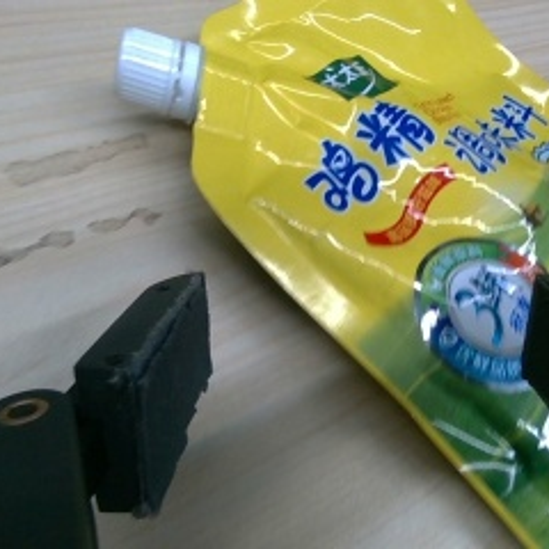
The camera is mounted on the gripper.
How wide must the gripper open to fit around the white cap? Use cm. Answer in JSON.
Answer:
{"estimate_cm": 2.1}
Say the depth of the white cap. Use cm. Answer in JSON.
Answer:
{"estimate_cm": 13.5}
